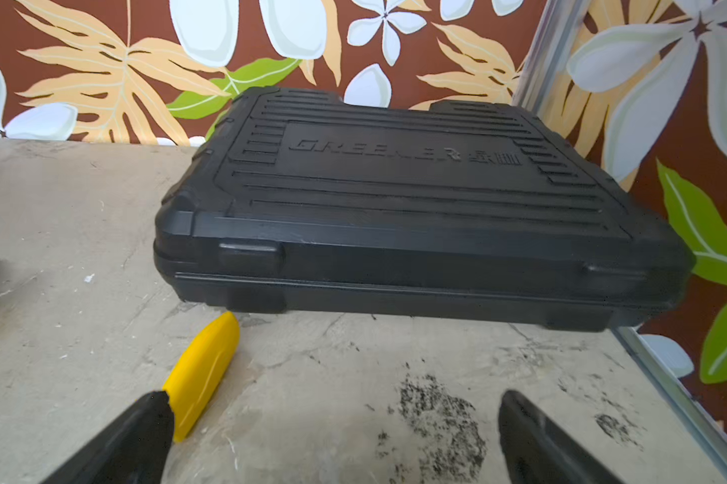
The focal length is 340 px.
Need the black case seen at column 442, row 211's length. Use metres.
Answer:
It's 0.349 m long.
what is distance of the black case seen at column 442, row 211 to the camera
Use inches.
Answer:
Depth: 9.2 in.
